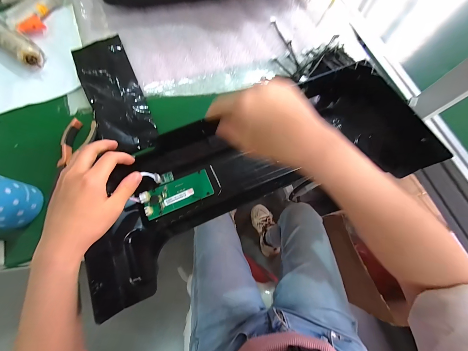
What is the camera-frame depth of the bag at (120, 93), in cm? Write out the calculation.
Edge pixels: (93, 42), (133, 153)
Real size across the view ≈ 22.7 cm
Apparent size = √((133 - 93)² + (153 - 42)²) = 118 px
Focal length ≈ 200 px
Depth = focal length × real size / apparent size = 200 × 22.7 / 118 = 38.5 cm
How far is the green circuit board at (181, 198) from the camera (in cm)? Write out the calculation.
Edge pixels: (143, 208), (210, 179)
Real size across the view ≈ 11.8 cm
Apparent size = √((210 - 143)² + (208 - 179)²) = 73 px
Depth = focal length × real size / apparent size = 200 × 11.8 / 73 = 32.3 cm
